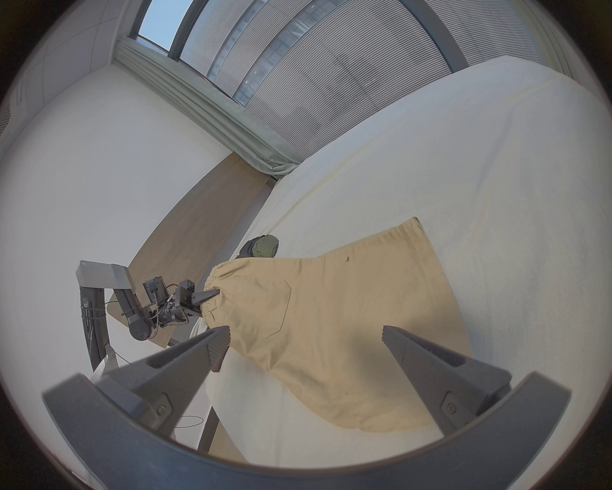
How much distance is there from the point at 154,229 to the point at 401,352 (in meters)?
1.169

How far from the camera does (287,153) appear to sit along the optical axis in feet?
3.929

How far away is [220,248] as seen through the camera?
0.983 metres

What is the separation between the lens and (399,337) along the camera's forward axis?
0.250 feet

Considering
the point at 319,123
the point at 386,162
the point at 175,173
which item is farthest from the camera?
the point at 319,123

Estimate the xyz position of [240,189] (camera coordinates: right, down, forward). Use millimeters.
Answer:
(-487, -425, 1169)

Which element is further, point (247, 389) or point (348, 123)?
point (348, 123)

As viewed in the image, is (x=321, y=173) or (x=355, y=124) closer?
(x=321, y=173)

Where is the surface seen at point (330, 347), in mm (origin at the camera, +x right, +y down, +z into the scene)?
(36, 145, 213)

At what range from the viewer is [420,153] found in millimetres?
300

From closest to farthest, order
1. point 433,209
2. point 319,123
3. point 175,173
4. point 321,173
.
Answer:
1. point 433,209
2. point 321,173
3. point 175,173
4. point 319,123

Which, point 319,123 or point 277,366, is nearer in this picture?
point 277,366

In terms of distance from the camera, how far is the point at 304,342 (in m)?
0.242

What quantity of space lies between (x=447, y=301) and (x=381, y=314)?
0.083m

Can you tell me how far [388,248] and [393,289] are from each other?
0.214ft

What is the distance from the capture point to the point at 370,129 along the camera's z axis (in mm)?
626

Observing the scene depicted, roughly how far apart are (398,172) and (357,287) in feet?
0.912

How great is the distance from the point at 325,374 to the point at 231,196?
3.941 ft

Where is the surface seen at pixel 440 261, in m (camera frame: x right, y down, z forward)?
(0.168, 0.019, 0.171)

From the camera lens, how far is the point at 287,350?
0.247 metres

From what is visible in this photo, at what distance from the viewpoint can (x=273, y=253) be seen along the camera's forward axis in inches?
21.29

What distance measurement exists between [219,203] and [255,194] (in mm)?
299

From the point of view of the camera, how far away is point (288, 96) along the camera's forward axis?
0.942 meters
